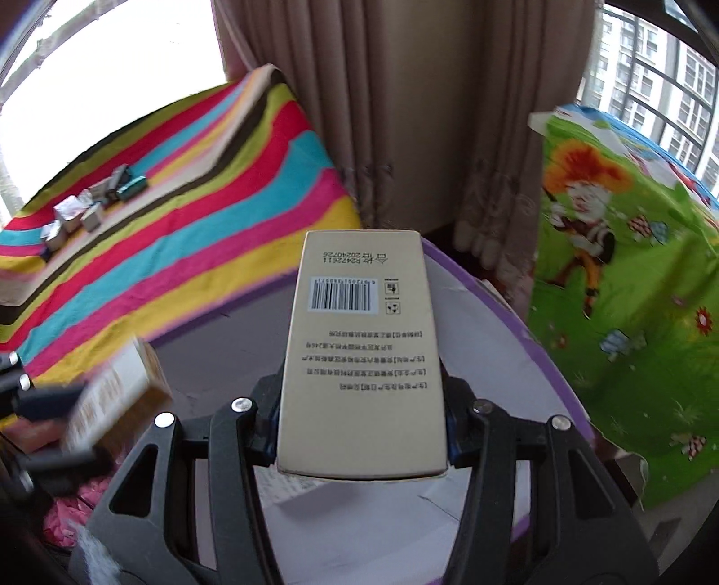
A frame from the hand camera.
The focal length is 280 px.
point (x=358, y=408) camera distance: 8.1 cm.
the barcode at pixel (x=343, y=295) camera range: 10.6 cm.
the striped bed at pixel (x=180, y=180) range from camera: 36.8 cm.
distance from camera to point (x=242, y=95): 40.8 cm.
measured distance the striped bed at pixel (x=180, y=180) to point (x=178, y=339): 32.2 cm.
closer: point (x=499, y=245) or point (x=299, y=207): Point (x=299, y=207).
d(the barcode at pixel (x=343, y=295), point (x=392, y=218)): 79.7 cm.
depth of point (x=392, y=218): 86.7 cm.
